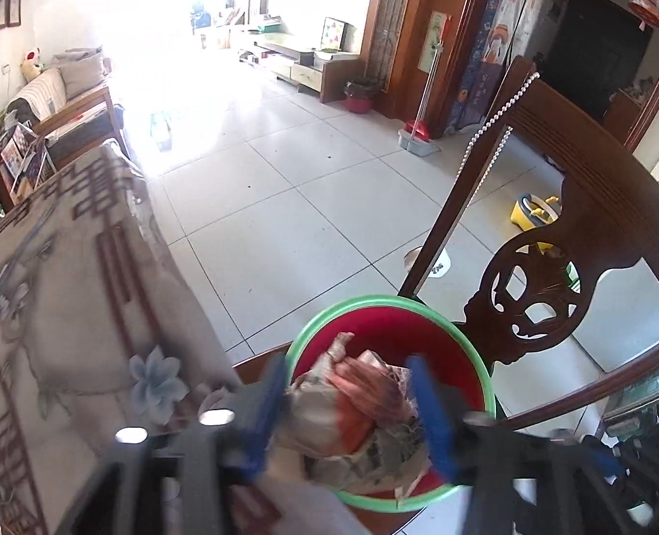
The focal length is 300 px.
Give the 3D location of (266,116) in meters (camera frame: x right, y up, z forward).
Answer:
(-0.470, 1.111, 1.973)

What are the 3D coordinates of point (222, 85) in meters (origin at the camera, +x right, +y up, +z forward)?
(-1.056, 1.768, 2.388)

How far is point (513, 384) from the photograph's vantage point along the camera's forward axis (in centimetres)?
93.9

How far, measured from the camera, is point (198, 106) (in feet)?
6.886

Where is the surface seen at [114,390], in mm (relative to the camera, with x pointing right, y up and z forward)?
(-183, -98, 189)

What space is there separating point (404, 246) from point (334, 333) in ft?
3.386

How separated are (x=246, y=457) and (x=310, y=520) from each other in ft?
0.508

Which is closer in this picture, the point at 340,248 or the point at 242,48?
the point at 340,248

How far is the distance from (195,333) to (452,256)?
1.258 metres

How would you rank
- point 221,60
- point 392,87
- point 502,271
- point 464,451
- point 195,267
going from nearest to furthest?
point 464,451 < point 502,271 < point 195,267 < point 392,87 < point 221,60

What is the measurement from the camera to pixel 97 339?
0.213 metres

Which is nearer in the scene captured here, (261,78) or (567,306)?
(567,306)

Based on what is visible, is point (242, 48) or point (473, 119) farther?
point (242, 48)

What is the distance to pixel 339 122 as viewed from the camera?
1.962 metres

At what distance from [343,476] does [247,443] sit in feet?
0.131

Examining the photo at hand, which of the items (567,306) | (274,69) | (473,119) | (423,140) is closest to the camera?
(567,306)

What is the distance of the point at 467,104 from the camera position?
1.893 meters

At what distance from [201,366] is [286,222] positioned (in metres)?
1.149

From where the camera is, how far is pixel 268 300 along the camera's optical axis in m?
1.082

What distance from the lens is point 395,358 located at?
40.0 centimetres

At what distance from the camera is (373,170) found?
162.2 centimetres

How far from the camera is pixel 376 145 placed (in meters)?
1.798

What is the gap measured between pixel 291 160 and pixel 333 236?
0.621 m
